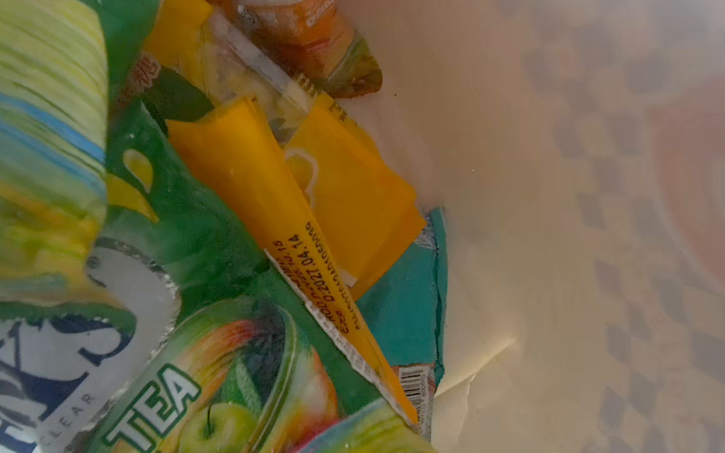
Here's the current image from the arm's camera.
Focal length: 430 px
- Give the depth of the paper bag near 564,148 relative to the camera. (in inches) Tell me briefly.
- It's about 5.9 inches away.
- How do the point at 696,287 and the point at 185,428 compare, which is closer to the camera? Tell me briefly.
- I'd say the point at 185,428.
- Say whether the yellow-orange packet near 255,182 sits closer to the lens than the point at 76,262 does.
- No.
